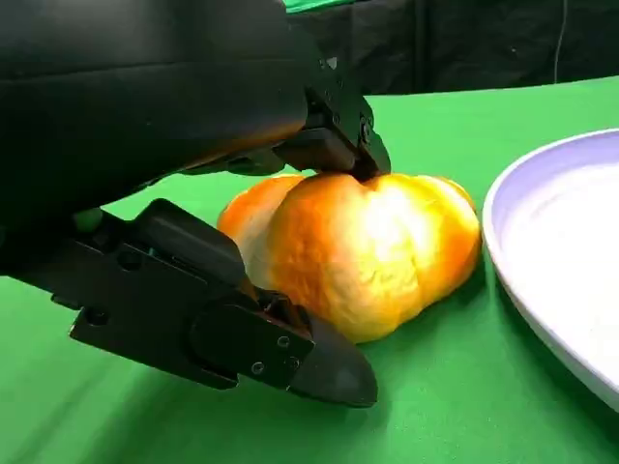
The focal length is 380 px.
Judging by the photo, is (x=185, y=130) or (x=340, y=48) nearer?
(x=185, y=130)

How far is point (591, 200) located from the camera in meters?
0.170

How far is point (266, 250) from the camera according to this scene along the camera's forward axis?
0.125m

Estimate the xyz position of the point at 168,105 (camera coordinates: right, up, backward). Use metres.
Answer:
(-0.024, 0.021, -0.063)

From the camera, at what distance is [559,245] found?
15.1 centimetres

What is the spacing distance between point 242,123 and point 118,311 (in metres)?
0.045

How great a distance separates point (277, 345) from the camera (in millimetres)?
87

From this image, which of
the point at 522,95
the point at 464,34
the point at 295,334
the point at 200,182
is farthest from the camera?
the point at 464,34

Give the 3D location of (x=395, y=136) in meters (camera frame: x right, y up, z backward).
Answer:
(0.066, 0.080, -0.312)

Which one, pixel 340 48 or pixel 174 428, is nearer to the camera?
pixel 174 428

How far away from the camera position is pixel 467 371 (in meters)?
0.114

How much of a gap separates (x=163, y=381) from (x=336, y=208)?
84 millimetres

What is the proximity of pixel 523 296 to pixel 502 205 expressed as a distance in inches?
2.19

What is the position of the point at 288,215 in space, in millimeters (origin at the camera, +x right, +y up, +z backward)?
(-8, 6, -122)

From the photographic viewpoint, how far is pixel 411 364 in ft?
0.391

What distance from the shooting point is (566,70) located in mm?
647

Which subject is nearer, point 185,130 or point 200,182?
point 185,130

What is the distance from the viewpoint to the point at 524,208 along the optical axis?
0.535ft

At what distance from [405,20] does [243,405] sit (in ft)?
2.411

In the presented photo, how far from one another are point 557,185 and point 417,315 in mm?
98

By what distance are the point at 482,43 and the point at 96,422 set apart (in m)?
0.763

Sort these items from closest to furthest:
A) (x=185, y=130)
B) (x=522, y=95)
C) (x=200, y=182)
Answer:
(x=185, y=130)
(x=200, y=182)
(x=522, y=95)

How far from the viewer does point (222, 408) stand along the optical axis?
0.117 m
